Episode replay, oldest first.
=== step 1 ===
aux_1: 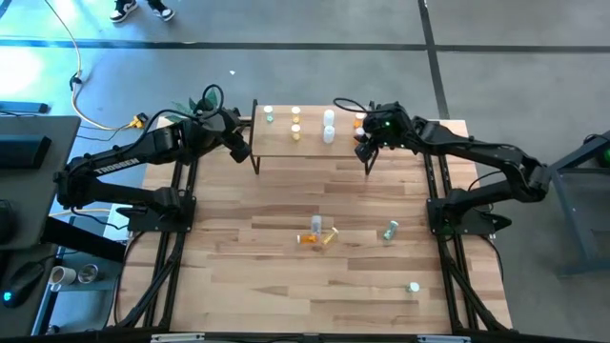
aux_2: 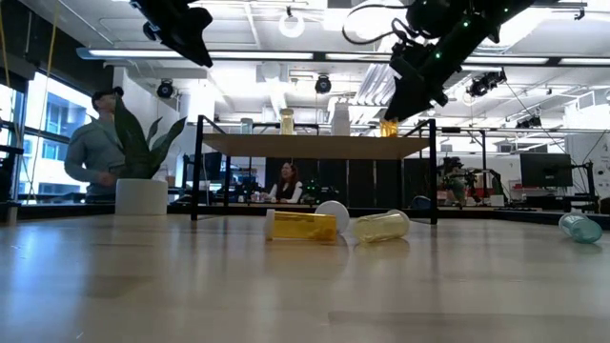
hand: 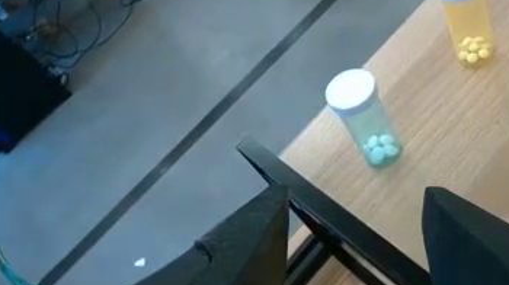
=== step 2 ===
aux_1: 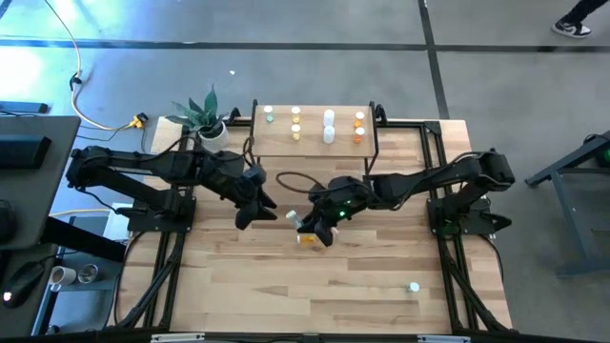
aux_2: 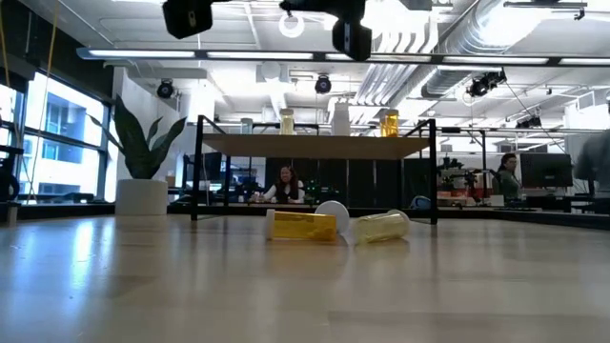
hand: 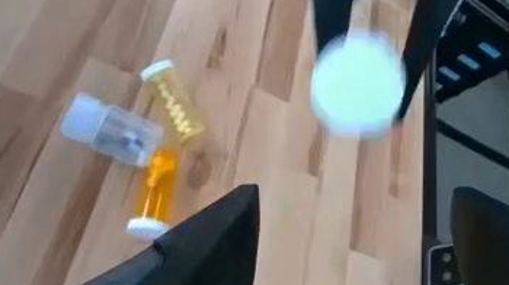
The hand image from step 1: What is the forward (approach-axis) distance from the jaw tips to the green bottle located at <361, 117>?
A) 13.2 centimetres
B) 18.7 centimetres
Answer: A
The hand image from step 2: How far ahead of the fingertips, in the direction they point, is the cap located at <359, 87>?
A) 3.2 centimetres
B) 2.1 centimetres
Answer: A
